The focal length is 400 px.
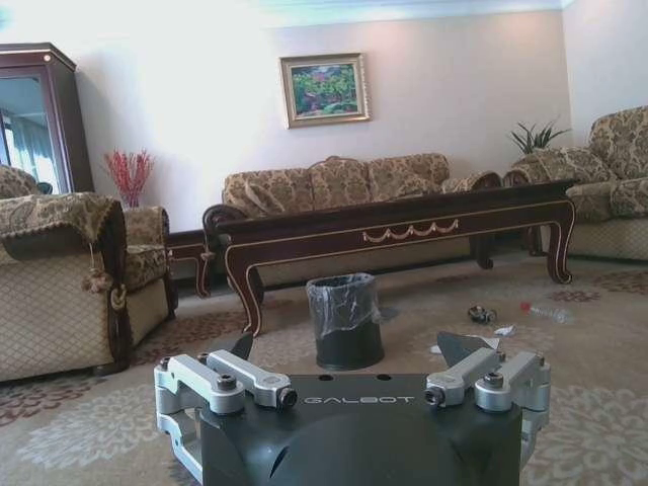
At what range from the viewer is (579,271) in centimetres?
215.0

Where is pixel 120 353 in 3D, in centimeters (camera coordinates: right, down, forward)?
(-76.6, 39.3, 148.1)

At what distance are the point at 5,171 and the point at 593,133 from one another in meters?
3.64

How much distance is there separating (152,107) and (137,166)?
0.55 m

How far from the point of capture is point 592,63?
12.349 feet

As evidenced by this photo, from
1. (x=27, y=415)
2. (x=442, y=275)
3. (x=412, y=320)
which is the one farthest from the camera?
(x=442, y=275)

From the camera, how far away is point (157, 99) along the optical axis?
11.542ft

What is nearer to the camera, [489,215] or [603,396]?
[603,396]

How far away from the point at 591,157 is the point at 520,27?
6.923 ft

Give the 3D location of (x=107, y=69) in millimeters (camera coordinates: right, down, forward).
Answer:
(-1901, -1566, 3444)

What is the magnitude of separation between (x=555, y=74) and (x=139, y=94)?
13.312ft

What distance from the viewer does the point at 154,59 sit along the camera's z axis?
137.68 inches

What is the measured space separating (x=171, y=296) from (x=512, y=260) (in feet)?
7.38

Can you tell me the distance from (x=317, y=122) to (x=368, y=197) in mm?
919

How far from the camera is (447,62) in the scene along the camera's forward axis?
3884 millimetres

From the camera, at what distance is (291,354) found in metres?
1.43

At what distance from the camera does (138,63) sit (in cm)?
347.9

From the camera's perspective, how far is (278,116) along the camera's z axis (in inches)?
144.98

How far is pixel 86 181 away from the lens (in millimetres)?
3334

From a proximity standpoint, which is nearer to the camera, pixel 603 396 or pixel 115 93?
pixel 603 396

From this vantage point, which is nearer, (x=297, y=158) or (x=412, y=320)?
(x=412, y=320)

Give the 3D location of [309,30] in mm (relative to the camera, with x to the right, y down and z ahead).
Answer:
(-155, -2027, 3684)

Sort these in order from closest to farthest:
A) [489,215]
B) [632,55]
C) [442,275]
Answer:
[489,215] < [442,275] < [632,55]
